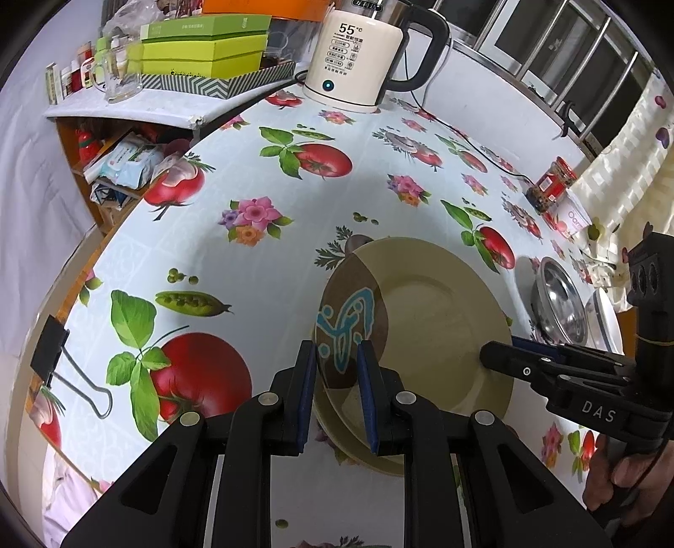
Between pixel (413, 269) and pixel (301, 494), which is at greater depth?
pixel (413, 269)
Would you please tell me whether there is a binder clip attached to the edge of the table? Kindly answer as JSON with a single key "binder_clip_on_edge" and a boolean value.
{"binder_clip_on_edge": true}
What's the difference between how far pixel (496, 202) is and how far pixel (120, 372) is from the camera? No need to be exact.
0.24 m
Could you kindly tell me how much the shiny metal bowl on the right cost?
I'm sorry, but the bowl's price can't be determined from the photo.
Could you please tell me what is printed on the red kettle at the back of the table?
The kettle is actually cream-white with a black handle, and it has "55°" printed on it along with some smaller text.
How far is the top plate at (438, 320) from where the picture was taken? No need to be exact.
0.17 m
